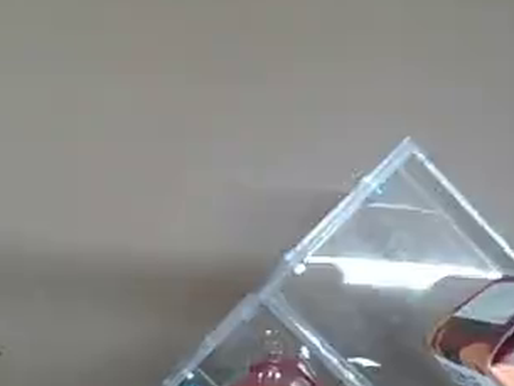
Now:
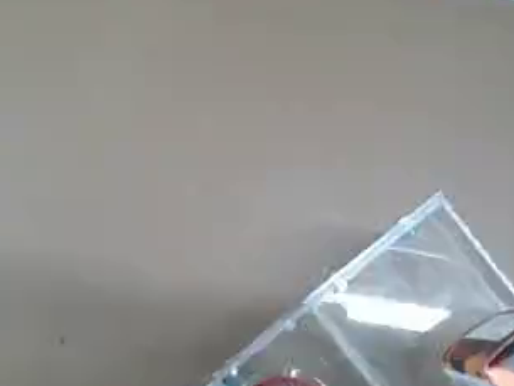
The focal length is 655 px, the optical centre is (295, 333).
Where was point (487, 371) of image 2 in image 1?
[492, 368]
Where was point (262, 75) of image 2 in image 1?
[190, 21]
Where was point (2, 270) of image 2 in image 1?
out of view
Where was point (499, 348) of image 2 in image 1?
[505, 334]
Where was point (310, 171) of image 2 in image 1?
[259, 129]
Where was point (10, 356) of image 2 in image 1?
out of view
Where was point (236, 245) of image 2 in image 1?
[184, 224]
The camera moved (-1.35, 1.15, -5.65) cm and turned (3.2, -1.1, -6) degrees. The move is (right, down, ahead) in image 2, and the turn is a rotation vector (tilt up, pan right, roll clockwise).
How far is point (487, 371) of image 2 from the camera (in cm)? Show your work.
Match in image 1: (492, 368)
Lens distortion: small
Without the rotation = (492, 368) rotated by (-3.2, 1.1, 6) degrees = (500, 426)
Disparity in y = 426 - 371 = 55 px
Pixels from centre = 426 - 333 = 93 px
Depth = (focal length * move down - pixels from centre * move ahead) / disparity = (655 * 1.15 - 93 * (-5.65)) / 55 = (753.25 - (-525.45)) / 55 = 1278.7 / 55 = 23.2 cm
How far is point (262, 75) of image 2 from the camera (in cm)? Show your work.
Match in image 1: (190, 21)
Lens distortion: small
Without the rotation = (190, 21) rotated by (-3.2, 1.1, 6) degrees = (236, 57)
Disparity in x = 236 - 262 = -26 px
Pixels from centre = 236 - 295 = -59 px
Depth = (focal length * move right - pixels from centre * move ahead) / disparity = (655 * (-1.35) - (-59) * (-5.65)) / (-26) = (-884.25 - 333.35) / (-26) = -1217.6 / (-26) = 46.8 cm
